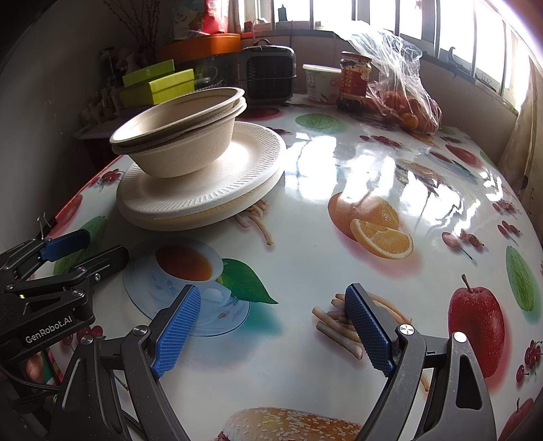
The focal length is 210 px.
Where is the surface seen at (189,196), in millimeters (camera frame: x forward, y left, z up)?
(159, 66, 27)

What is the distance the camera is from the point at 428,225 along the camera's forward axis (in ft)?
0.504

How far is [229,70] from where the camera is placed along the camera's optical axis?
23.15 inches

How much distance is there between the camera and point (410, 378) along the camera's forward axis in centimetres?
4.2

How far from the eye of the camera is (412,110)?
0.303m

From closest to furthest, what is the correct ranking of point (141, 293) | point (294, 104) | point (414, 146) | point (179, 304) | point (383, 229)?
1. point (179, 304)
2. point (141, 293)
3. point (383, 229)
4. point (414, 146)
5. point (294, 104)

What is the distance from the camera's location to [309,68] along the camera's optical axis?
14.01 inches

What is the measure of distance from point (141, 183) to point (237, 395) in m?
0.201

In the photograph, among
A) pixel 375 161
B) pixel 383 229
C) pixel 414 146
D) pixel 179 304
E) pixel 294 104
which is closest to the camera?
pixel 179 304

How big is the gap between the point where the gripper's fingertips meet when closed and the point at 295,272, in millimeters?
17

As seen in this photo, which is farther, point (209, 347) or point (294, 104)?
point (294, 104)

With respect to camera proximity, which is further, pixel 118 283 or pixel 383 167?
pixel 383 167

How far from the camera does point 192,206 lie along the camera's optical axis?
0.134 m

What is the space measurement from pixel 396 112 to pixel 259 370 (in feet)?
1.557

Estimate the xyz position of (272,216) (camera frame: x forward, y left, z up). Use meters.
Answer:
(0.164, -0.001, 0.011)

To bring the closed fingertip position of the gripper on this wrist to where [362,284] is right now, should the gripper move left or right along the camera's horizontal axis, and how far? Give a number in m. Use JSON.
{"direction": "right", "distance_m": 0.058}

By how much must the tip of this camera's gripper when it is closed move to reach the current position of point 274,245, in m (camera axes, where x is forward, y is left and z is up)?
(0.017, -0.001, 0.026)

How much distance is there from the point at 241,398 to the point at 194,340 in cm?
4.3

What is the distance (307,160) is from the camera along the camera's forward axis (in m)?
0.221

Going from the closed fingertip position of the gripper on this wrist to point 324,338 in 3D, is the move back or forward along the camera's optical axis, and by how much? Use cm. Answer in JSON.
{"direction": "back", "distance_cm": 2.7}

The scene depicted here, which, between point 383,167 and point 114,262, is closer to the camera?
point 114,262

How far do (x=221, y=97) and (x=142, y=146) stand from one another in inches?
4.42

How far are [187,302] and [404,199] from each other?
0.672 ft

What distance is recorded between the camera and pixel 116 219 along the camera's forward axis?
17.1cm

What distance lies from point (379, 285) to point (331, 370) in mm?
63

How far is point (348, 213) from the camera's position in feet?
0.542

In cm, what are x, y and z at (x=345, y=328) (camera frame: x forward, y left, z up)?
(10.4, -4.2, -5.6)
